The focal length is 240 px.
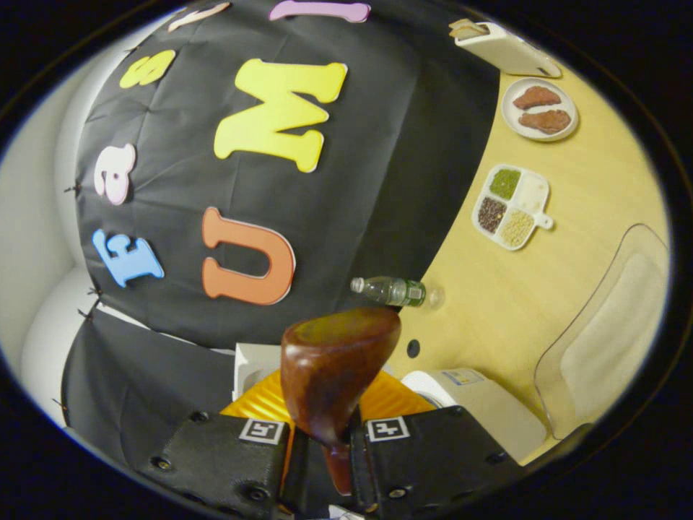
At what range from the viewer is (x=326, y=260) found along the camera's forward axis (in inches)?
25.37

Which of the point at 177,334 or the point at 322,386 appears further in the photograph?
the point at 177,334

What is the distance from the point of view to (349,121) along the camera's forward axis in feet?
1.549

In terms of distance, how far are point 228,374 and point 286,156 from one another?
80.4cm

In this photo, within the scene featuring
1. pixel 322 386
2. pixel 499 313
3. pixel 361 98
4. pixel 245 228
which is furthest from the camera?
pixel 245 228

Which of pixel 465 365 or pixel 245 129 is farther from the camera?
pixel 245 129

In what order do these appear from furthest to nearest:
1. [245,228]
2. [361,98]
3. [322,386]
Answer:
[245,228] → [361,98] → [322,386]

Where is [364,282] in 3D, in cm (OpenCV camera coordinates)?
(4.0, 5.3, 49.7)

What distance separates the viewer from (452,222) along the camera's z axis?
606 mm

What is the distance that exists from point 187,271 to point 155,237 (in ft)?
0.575

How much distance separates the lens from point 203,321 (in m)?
0.651

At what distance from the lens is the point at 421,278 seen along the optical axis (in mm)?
692

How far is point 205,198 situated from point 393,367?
0.789 m

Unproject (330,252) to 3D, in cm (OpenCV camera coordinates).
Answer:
(-4.2, -2.3, 63.5)

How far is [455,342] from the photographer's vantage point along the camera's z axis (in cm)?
43.5

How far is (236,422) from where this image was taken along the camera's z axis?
0.189 ft

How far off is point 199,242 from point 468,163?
80.4 cm

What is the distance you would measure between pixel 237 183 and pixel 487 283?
2.101 ft

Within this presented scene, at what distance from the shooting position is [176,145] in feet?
1.487

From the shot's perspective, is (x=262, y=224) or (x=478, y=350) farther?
(x=262, y=224)

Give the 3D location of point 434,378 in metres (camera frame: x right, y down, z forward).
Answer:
(0.121, 0.174, 0.254)

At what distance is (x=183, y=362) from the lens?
0.632m

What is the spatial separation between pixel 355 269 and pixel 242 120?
56.2 centimetres
